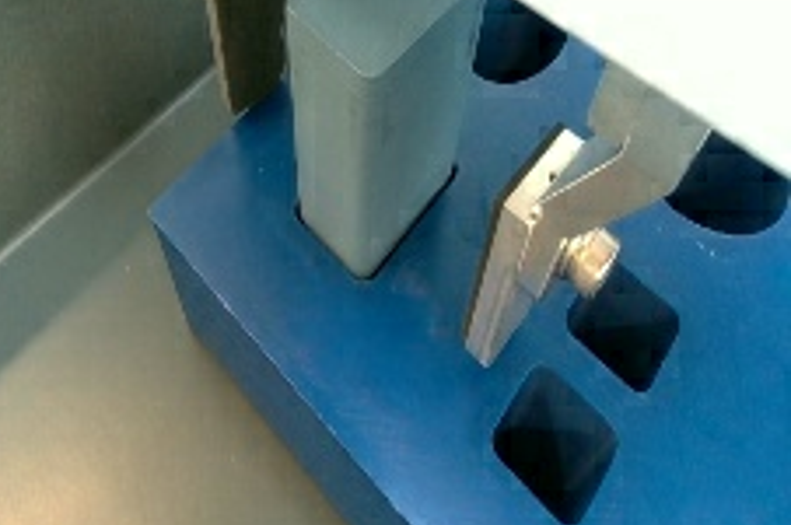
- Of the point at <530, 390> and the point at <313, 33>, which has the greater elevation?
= point at <313, 33>
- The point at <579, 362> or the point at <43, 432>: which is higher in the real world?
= point at <579, 362>
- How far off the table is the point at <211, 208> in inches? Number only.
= 2.0
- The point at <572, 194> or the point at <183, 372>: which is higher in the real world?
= point at <572, 194>
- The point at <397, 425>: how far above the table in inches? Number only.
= 1.9
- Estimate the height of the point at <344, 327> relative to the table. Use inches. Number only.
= 2.0
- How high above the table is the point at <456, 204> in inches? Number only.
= 2.0
